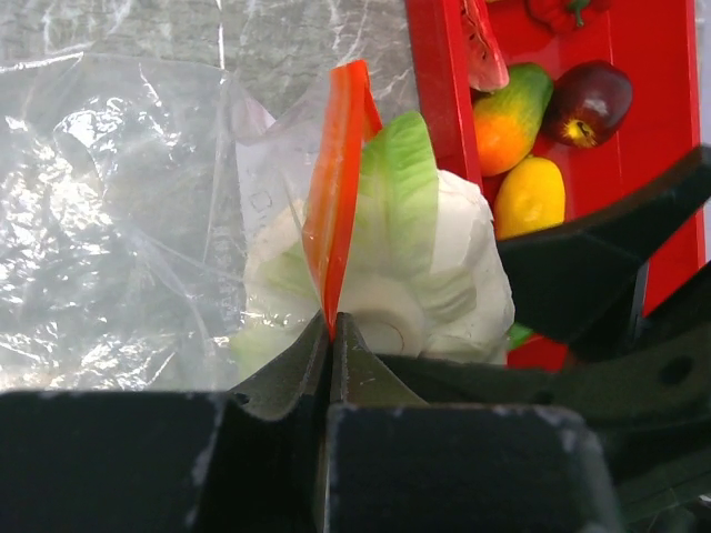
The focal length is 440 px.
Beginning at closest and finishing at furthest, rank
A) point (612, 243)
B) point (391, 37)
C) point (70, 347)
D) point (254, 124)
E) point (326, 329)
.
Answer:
point (326, 329) < point (612, 243) < point (70, 347) < point (254, 124) < point (391, 37)

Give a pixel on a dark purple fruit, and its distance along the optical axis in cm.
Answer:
[589, 102], 38.2 cm

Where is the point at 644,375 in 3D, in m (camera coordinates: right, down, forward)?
(0.061, 0.022, 0.090)

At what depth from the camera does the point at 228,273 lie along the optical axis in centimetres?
33.3

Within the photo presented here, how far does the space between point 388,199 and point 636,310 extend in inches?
3.95

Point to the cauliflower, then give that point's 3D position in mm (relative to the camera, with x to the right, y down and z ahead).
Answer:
[444, 255], at (32, -5, 152)

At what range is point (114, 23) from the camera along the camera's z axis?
0.291m

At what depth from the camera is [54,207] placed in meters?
0.285

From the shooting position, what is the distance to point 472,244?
15.4cm

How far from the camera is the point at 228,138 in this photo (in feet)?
1.069

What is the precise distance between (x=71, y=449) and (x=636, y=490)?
0.103 meters

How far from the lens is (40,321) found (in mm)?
287

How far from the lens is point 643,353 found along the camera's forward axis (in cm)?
9.4

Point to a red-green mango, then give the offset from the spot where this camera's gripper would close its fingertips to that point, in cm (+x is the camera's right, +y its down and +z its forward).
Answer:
(510, 111), offset (13.4, -14.7, 20.6)

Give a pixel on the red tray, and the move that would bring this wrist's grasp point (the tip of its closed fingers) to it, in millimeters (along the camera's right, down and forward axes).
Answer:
(439,78), offset (73, -169, 193)

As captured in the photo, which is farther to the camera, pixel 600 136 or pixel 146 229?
pixel 600 136

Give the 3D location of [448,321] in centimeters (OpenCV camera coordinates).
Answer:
(3.4, 1.9, 15.7)

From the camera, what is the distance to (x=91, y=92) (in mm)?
289

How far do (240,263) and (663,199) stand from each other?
0.889 ft

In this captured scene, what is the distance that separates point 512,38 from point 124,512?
0.486 m

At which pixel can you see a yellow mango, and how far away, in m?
[532,194], 0.380 m

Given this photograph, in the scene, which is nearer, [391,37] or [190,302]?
[190,302]
